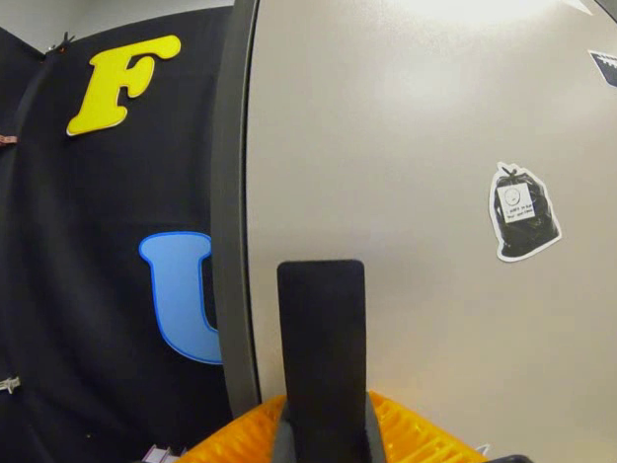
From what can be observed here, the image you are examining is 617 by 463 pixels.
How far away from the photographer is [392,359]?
0.148 m

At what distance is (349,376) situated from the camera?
0.096 meters

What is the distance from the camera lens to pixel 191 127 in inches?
23.84

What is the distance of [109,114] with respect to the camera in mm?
585

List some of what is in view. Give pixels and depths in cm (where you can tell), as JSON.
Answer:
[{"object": "black upright handle", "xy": [323, 353], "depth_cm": 9.7}, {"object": "shoe cabinet door", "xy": [460, 137]}]

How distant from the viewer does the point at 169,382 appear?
0.576m

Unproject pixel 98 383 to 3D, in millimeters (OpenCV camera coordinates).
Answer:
(-502, 386, 555)

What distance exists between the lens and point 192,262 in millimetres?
589

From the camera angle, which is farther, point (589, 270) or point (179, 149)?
point (179, 149)

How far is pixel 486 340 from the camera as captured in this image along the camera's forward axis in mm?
150

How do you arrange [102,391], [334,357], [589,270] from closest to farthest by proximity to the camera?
[334,357]
[589,270]
[102,391]

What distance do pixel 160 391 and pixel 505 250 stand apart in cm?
71.6

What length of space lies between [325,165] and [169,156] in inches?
21.59

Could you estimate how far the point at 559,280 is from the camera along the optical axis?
149 millimetres

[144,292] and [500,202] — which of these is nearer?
[500,202]

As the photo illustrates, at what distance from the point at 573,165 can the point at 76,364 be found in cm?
91.2

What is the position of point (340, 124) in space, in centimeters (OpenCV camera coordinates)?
(1.5, -6.3, 15.8)

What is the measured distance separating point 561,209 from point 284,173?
162mm
